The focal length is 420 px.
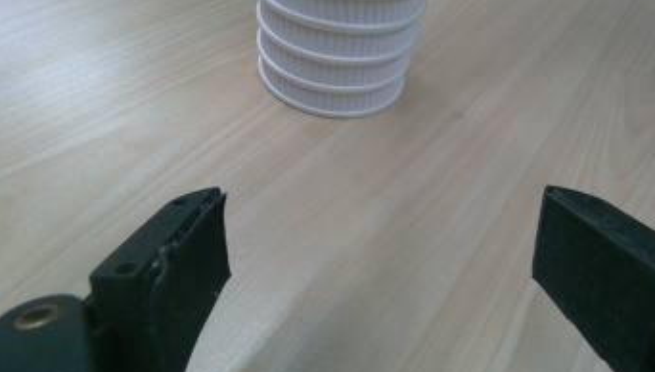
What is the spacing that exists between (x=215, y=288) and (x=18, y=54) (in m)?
0.194

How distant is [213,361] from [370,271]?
6.1 cm

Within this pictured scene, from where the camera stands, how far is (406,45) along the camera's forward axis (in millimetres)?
190

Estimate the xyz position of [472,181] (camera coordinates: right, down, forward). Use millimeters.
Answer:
(66, -2, 186)

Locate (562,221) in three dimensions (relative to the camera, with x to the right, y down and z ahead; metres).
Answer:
(0.048, 0.007, 0.083)

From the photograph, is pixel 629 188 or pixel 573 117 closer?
pixel 629 188

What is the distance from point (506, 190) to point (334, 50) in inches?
3.86

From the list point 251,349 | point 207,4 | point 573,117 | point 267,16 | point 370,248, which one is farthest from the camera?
point 207,4

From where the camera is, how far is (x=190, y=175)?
0.568 ft

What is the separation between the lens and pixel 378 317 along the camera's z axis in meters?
0.142

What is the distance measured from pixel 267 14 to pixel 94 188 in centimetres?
10.2

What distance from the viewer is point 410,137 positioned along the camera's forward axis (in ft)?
0.658

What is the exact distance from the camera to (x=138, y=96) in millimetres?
199

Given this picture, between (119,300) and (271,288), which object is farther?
(271,288)

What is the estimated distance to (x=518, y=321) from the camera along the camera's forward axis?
0.145 metres

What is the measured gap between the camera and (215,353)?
130 mm

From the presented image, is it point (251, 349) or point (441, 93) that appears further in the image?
point (441, 93)

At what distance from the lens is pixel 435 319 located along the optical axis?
0.143 metres

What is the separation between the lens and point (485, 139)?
0.674 feet

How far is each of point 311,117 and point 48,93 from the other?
121 mm

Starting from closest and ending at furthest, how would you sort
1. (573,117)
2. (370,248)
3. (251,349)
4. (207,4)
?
(251,349), (370,248), (573,117), (207,4)

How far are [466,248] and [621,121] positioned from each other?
0.141 meters

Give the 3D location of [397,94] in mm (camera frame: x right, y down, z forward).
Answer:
(36, -47, 214)
